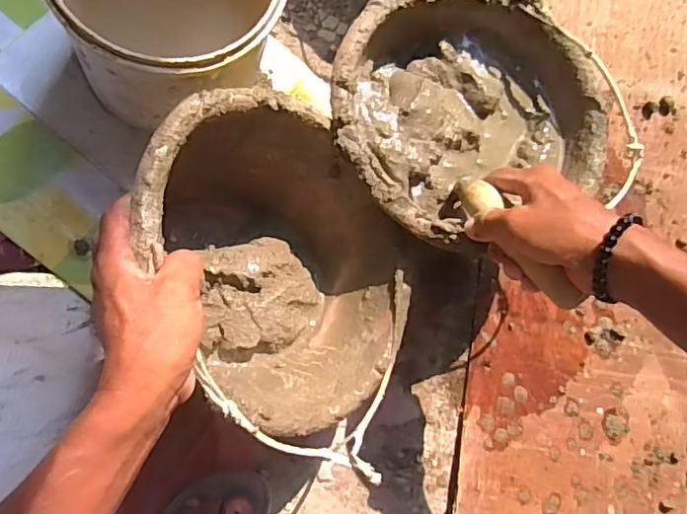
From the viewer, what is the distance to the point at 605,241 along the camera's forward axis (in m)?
0.35

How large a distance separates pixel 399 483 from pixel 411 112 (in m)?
0.39

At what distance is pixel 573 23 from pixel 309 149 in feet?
1.32

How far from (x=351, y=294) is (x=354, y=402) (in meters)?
0.11

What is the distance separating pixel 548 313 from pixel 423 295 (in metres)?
0.14

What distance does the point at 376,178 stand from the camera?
457 mm

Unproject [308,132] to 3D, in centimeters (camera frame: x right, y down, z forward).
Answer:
(-3.0, -10.8, 47.8)

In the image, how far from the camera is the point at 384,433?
608 mm

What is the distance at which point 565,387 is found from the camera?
2.053ft

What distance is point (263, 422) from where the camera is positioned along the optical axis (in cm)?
39.5

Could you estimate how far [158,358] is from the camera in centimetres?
31.4

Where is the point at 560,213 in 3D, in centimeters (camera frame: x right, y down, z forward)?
(14.2, -2.9, 37.1)

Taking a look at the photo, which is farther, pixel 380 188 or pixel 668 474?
pixel 668 474

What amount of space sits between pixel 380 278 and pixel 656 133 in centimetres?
40.7

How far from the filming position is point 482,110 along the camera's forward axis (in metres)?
0.54

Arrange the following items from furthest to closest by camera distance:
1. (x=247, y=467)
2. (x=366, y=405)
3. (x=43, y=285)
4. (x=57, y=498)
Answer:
(x=247, y=467) > (x=43, y=285) > (x=366, y=405) > (x=57, y=498)

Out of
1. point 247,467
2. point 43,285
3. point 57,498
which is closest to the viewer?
point 57,498

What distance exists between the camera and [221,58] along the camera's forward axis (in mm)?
399

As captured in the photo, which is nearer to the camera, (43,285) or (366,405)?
(366,405)

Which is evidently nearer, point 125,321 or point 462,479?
point 125,321

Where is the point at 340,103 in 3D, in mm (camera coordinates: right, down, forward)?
(-3, -128, 460)

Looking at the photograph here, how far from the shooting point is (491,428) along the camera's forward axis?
61.7 centimetres

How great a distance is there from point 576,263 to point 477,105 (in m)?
0.23
